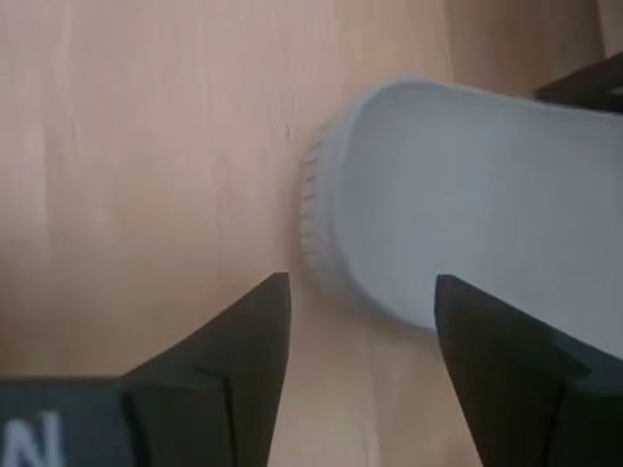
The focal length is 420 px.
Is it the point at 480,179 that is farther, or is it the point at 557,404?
the point at 480,179

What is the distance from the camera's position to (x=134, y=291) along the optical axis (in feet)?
0.417

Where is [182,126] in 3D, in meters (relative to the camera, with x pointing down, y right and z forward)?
(-0.034, -0.041, 0.136)

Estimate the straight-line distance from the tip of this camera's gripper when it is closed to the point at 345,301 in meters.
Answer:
0.017

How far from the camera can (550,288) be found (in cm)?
14.1

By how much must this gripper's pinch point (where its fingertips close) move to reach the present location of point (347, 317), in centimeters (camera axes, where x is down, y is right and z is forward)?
(1.1, 0.0, 3.6)

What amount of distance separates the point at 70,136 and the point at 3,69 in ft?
0.086

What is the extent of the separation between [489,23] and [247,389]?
0.178m

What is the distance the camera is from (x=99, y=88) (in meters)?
0.130

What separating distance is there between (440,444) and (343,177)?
10.3cm

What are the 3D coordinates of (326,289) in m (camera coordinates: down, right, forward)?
(0.018, 0.005, 0.139)

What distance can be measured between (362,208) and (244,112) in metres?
0.054

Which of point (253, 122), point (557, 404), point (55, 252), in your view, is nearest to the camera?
point (557, 404)

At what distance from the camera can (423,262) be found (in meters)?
0.129

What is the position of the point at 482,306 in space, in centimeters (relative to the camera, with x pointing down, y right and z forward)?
(1.5, 3.5, 8.6)

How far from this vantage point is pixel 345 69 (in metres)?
0.155

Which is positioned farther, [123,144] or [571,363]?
[123,144]

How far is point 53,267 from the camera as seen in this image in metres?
0.122

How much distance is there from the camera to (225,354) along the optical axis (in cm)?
6.6

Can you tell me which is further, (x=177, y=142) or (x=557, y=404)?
(x=177, y=142)

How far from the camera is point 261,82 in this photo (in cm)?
14.5

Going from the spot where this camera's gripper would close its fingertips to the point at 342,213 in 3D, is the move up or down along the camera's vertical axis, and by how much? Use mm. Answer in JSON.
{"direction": "up", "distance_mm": 24}

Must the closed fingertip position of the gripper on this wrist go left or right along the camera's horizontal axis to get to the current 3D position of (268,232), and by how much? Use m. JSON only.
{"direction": "left", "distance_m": 0.027}

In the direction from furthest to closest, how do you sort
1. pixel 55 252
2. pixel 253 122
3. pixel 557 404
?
pixel 253 122 → pixel 55 252 → pixel 557 404

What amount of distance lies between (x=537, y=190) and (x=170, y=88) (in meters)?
0.128

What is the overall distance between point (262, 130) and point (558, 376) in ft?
0.371

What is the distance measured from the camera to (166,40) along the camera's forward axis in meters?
0.137
